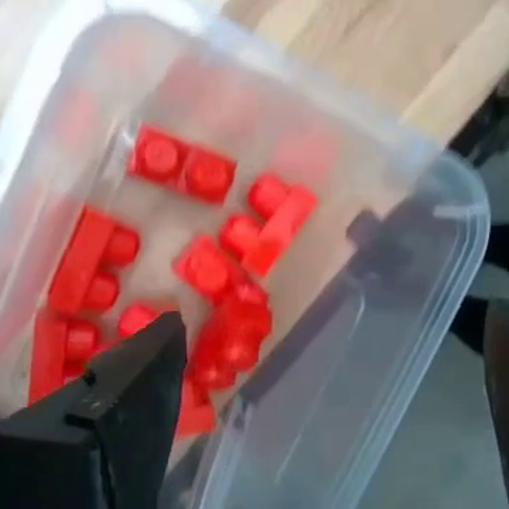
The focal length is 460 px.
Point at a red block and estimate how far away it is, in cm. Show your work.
Pixel: (102, 248)
Opposite edges: (73, 313), (114, 221)
Size in pixels = sqrt((114 - 73)^2 + (313 - 221)^2) = 101 px
Physical size: about 6.0 cm
Depth = focal length * physical size / size in pixels = 460 * 6.0 / 101 = 27.3 cm
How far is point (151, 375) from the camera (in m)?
0.084
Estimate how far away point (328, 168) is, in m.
0.329
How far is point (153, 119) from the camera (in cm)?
29.4
